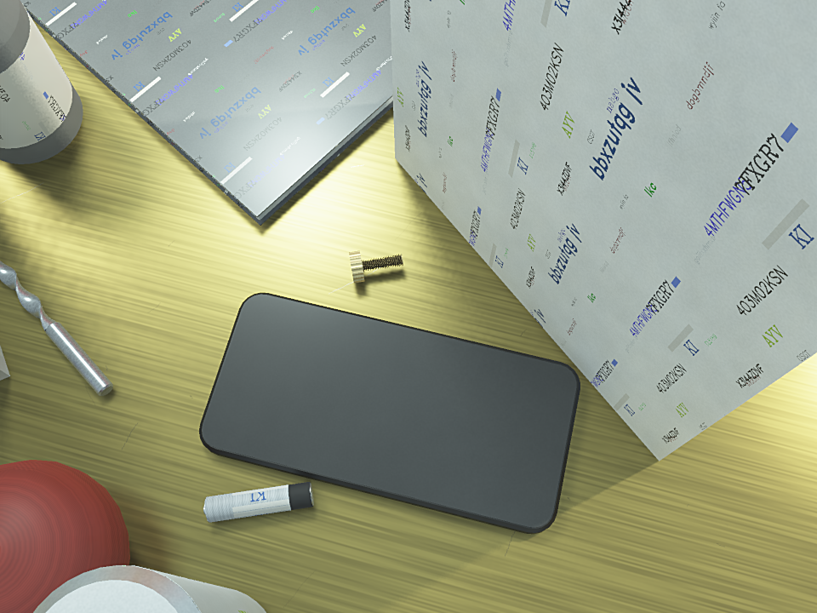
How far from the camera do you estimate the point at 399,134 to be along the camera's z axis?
0.400m

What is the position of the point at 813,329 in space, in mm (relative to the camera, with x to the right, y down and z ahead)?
(105, 6, 225)

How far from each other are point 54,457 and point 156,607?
172 millimetres

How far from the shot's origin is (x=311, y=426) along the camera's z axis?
37.3cm

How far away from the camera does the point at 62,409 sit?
384mm

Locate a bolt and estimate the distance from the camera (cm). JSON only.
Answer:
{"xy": [369, 264], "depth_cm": 39.8}

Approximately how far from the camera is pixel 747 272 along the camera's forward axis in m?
0.234

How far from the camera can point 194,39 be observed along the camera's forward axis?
440 millimetres

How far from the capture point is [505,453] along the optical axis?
0.368 m

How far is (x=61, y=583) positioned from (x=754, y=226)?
0.824ft

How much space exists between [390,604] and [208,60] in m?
0.274

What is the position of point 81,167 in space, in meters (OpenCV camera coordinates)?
(-0.160, -0.068, 0.426)

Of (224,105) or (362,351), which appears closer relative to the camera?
(362,351)

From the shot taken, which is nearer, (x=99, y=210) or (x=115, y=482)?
(x=115, y=482)

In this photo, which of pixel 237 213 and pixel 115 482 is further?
pixel 237 213

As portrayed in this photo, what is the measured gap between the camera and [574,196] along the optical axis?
0.292 meters

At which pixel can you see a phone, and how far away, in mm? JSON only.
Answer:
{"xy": [394, 412], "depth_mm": 375}

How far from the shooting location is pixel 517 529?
0.360m
